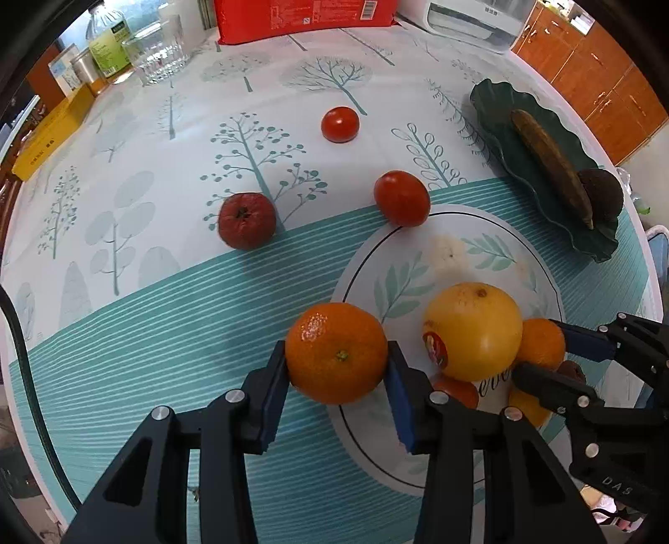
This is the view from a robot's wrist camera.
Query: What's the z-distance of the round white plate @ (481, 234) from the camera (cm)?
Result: 16.1 cm
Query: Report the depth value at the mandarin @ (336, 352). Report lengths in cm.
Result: 9.4 cm
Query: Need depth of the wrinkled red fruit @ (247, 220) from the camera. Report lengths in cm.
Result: 12.4 cm
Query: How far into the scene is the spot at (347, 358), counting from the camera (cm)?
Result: 9.4 cm
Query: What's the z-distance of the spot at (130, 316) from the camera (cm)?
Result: 13.1 cm
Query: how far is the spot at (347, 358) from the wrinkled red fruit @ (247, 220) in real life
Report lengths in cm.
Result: 8.3 cm
